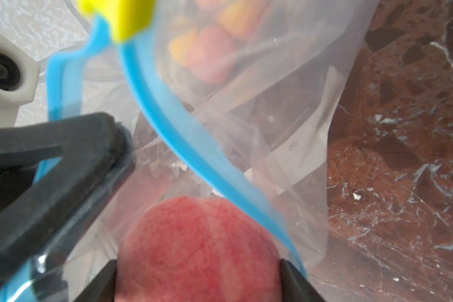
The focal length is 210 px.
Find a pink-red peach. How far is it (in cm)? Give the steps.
Pixel: (195, 267)
Endpoints: (117, 266), (279, 266)
Size in the image = 279 - 117 = 162 px
Real size ≈ 6.3 cm
Depth = focal length × real size / size in the image = 210 × 6.3 / 162 = 8.2 cm
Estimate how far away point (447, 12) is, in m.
0.18
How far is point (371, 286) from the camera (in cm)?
18.8
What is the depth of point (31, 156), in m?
0.07
